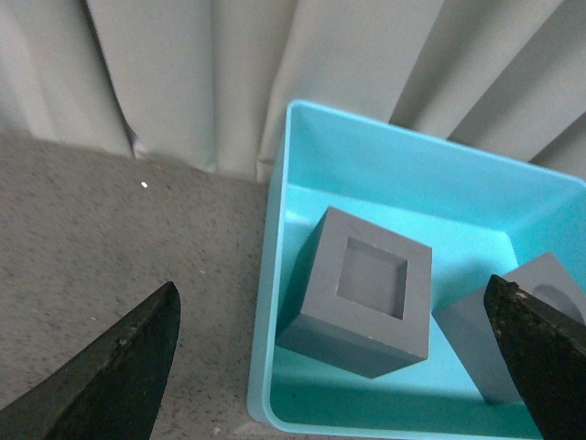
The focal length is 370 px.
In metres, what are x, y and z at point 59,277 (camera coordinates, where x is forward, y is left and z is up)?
(0.280, 0.179, -0.040)

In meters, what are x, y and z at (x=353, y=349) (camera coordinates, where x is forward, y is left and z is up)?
(0.251, -0.042, -0.085)

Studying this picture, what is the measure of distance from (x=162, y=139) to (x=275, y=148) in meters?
0.100

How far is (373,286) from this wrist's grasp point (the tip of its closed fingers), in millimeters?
172

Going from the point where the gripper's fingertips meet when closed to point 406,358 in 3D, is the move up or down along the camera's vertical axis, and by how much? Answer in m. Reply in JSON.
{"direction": "down", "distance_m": 0.070}

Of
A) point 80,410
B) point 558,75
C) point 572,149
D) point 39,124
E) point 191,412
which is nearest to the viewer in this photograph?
point 80,410

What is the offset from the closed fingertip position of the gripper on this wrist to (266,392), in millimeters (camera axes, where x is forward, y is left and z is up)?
(79, 23, -64)

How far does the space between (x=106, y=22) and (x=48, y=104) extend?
0.418ft

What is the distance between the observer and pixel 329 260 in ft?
0.834

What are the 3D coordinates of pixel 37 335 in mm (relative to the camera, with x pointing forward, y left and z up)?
(255, 180, -77)

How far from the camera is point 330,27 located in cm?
24.1

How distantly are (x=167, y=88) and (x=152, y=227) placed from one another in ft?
0.396

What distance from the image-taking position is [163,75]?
0.855ft

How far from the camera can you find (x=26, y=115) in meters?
0.317

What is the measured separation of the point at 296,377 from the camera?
0.281 m

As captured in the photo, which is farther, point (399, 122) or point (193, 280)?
point (399, 122)

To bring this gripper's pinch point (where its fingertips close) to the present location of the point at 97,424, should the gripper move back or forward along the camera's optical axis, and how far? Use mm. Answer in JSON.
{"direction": "back", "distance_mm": 36}

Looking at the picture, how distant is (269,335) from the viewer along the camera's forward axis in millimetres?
196

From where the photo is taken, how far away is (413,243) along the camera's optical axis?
287mm

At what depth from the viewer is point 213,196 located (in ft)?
1.179

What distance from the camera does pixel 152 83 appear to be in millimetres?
264

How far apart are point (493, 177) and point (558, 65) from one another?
0.110m

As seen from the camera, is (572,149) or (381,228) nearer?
(381,228)

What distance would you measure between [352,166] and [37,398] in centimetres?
32.7

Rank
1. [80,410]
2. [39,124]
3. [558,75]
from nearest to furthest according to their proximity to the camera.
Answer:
[80,410] → [558,75] → [39,124]

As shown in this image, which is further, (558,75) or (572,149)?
(572,149)

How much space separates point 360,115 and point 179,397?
26.5 cm
